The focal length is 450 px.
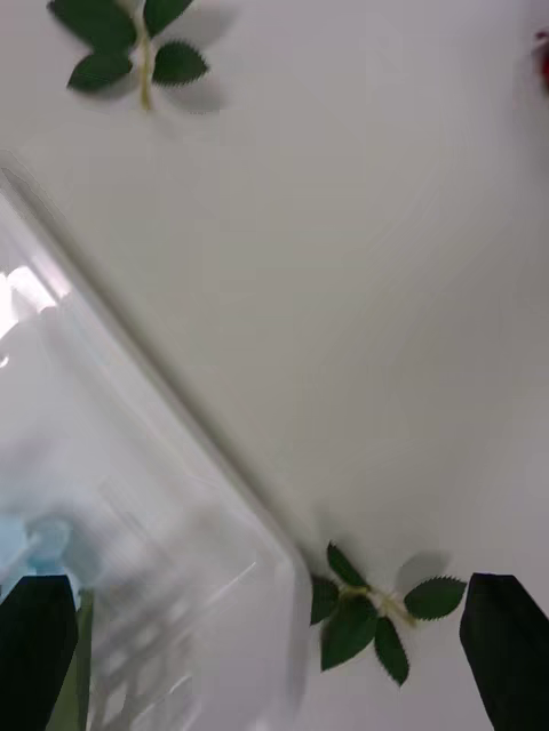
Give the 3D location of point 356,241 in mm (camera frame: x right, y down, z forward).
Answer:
(62, -91, 328)

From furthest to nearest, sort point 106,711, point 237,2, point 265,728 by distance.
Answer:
point 237,2 > point 106,711 > point 265,728

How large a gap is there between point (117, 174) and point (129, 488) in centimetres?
21.5

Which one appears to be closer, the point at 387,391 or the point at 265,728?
the point at 265,728

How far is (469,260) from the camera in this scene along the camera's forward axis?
338 mm

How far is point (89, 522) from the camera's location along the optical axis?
0.964 ft

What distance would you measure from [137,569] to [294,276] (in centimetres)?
22.7

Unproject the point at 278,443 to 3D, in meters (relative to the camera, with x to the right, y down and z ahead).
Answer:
(0.005, 0.056, 0.319)

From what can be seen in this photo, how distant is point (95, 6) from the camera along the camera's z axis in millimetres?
301

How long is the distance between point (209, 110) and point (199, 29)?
59 millimetres

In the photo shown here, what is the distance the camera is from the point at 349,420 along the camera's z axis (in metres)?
0.326

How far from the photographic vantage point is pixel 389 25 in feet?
1.090

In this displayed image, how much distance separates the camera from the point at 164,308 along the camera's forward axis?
1.019 feet

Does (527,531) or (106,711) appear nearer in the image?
(106,711)

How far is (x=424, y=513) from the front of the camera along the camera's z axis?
333mm

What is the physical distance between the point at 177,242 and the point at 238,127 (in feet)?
0.310

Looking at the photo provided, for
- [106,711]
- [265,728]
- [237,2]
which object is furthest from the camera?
[237,2]

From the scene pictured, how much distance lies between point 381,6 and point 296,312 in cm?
24.0

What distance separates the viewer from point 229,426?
1.034 feet

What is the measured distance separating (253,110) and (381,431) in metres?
0.250

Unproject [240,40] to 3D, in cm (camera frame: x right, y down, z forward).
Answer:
(-2.2, -23.4, 31.9)

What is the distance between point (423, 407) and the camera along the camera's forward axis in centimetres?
33.3
